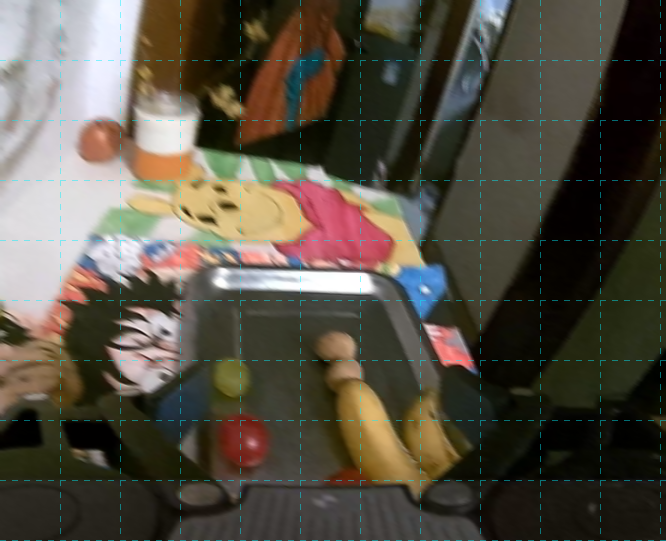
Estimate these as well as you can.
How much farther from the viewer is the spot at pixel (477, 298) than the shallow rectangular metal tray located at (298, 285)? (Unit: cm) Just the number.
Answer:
100.0
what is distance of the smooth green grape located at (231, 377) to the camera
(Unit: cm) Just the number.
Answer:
28.1
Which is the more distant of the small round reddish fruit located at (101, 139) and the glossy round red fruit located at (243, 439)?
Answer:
small round reddish fruit
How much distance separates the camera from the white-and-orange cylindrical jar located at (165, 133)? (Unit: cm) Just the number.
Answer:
47.8
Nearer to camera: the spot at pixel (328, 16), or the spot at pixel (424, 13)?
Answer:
spot at pixel (328, 16)
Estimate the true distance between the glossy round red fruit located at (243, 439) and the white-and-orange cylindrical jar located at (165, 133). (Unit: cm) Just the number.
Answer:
39.2
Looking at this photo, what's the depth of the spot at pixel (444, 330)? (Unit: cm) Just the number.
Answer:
40.8
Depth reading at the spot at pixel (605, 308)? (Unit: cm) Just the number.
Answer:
74.7
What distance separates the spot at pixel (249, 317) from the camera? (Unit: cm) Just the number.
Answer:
35.9
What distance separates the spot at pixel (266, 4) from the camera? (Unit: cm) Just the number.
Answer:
75.4
